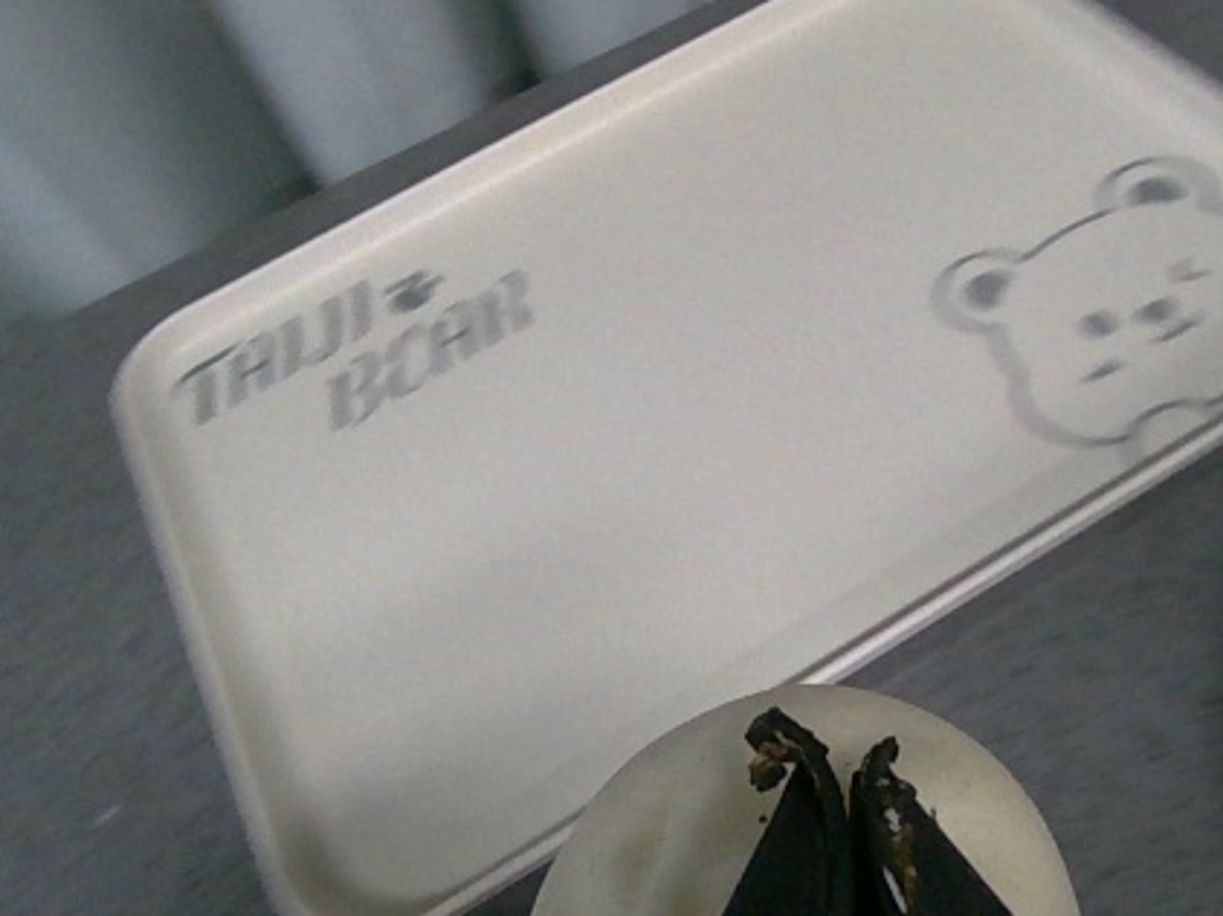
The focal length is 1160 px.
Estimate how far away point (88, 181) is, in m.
0.440
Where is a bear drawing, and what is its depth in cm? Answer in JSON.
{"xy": [1163, 308], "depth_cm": 36.2}
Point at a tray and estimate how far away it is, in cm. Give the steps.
Pixel: (610, 439)
Edges: (204, 683), (1193, 73)
Span in the image = sqrt((1193 - 204)**2 + (683 - 73)**2) = 1162 px
Physical span ~ 38.4 cm
Depth = focal length * physical span / span in the image = 1160 * 38.4 / 1162 = 38.3 cm
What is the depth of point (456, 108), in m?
0.494
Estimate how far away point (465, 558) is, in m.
0.362
